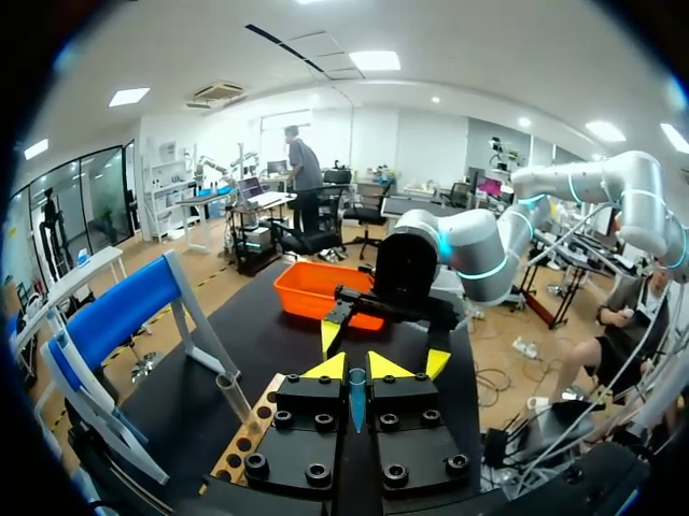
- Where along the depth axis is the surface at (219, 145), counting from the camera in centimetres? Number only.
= 413
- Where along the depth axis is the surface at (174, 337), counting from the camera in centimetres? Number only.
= 133
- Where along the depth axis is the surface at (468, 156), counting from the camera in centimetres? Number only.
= 423
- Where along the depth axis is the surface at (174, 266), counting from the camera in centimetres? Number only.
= 28
